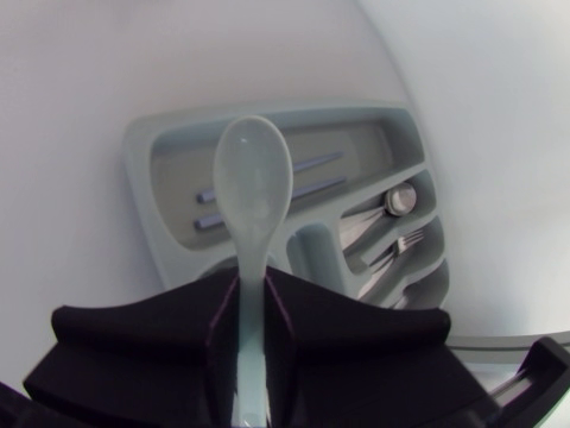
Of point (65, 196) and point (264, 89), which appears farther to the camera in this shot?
point (264, 89)

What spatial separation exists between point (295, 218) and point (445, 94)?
50.9cm

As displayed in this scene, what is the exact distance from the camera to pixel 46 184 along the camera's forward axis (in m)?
0.11

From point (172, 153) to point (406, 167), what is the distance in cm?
26.2

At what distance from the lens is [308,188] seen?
0.819 ft

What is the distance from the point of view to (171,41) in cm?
17.8

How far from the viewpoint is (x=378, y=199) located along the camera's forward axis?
0.33 metres

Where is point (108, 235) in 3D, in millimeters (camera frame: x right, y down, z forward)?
(-106, 15, 139)

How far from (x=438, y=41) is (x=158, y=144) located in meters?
0.58

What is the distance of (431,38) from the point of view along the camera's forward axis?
16.52 inches

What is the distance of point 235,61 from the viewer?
219mm

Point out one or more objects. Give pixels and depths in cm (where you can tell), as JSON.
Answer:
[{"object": "pale green plastic spoon", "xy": [253, 178]}, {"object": "grey drawer tray", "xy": [143, 155], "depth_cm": 13.0}]

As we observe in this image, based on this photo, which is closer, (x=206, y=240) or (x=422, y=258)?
(x=206, y=240)

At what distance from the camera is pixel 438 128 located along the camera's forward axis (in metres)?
0.51

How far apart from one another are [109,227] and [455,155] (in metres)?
0.62

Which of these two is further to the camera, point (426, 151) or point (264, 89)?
point (426, 151)

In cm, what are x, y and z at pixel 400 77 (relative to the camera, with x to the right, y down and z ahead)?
(26.3, -29.2, 50.2)

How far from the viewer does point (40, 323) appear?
101 mm
